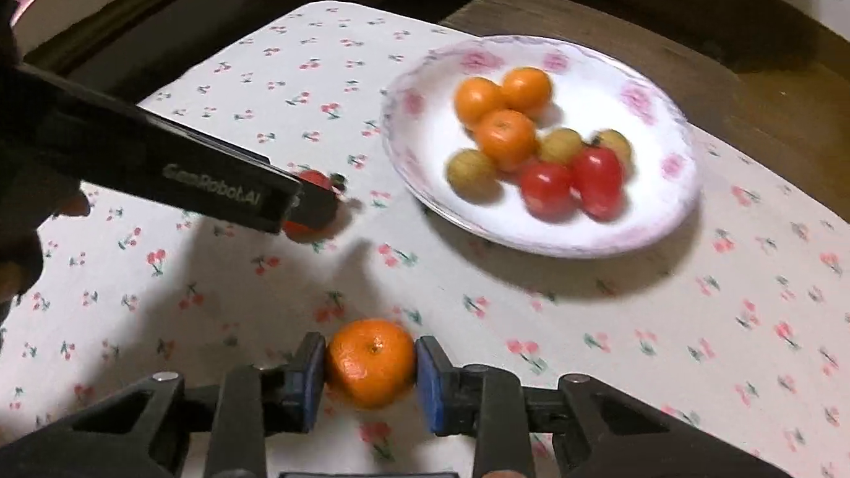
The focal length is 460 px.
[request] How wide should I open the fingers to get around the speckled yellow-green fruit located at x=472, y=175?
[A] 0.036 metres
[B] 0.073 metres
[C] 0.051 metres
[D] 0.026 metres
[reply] D
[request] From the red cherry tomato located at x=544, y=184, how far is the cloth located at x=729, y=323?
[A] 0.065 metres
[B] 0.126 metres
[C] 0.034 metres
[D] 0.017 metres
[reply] B
